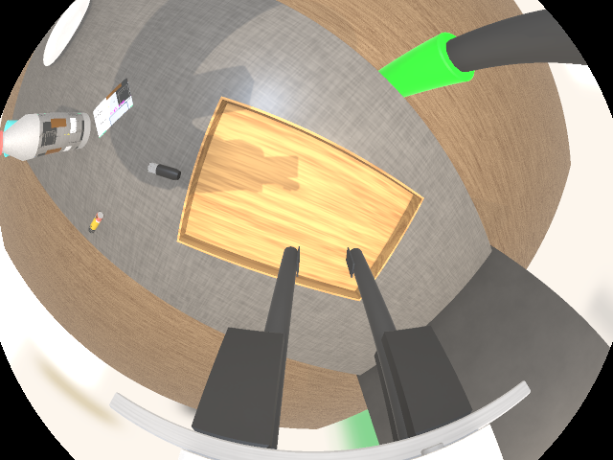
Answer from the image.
Prompt: Can you tell how far the battery at pixel 96,222 is from the camera? Measure in mm. Number only.
Response: 207

Prompt: Which is nearer in depth, pixel 143,269 or the plug at pixel 165,171?
Response: plug at pixel 165,171

Prompt: How much distance separates the camera from the card at pixel 115,109? Measure in mm. Number only.
Response: 161

Prompt: How far is pixel 147,244 away from pixel 143,269? Measure in mm. Number only.
Response: 56

Prompt: Which lies at the greater depth: pixel 162,168 or pixel 487,115?
Response: pixel 487,115

Prompt: Between pixel 147,244 and pixel 223,121, which is at greater depth?
Response: pixel 147,244

Prompt: From where this photo was taken, how far away is the tray at pixel 290,200? Measure in mm. Number only.
Response: 251

